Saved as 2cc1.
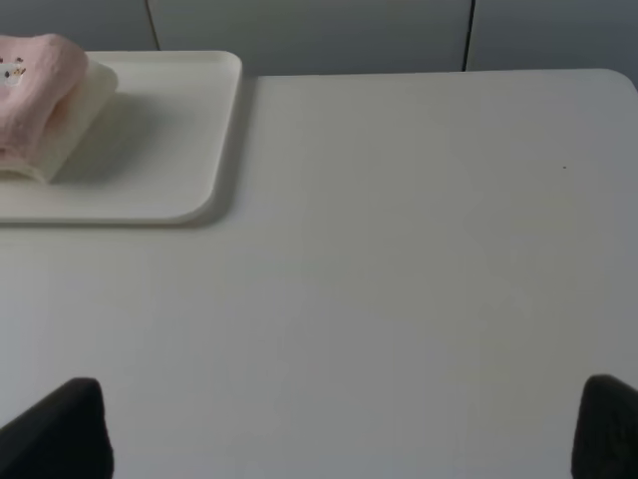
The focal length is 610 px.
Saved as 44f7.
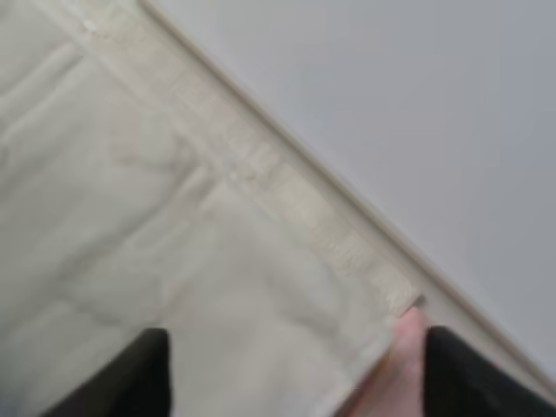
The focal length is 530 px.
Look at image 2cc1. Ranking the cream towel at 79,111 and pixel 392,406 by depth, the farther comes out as the cream towel at 79,111.
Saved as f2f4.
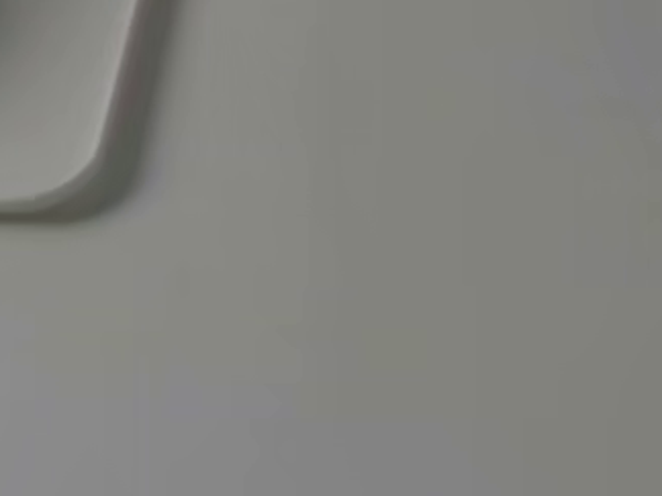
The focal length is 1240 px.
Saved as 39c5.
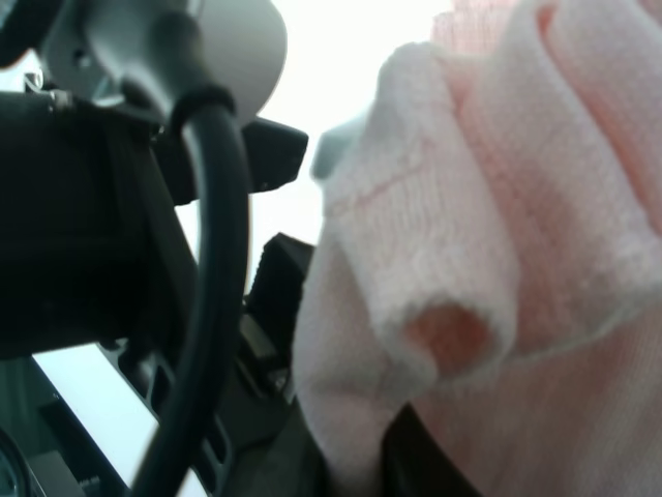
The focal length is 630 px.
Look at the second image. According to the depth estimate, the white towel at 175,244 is 197mm from the camera.
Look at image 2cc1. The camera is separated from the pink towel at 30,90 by 528mm.
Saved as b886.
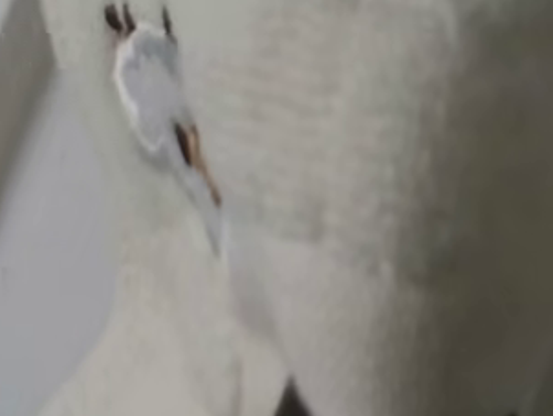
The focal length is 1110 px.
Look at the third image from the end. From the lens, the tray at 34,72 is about 552mm away.
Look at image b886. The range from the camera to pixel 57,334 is 272mm.
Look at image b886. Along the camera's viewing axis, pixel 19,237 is 281mm out.
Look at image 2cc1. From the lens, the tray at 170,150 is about 558mm away.
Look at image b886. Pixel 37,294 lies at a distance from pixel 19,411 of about 28mm.
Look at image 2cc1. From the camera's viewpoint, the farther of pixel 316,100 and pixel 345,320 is pixel 316,100.
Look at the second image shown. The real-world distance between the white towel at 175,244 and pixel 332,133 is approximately 80mm.
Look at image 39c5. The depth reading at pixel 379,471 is 94mm.
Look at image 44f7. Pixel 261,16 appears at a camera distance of 227mm.
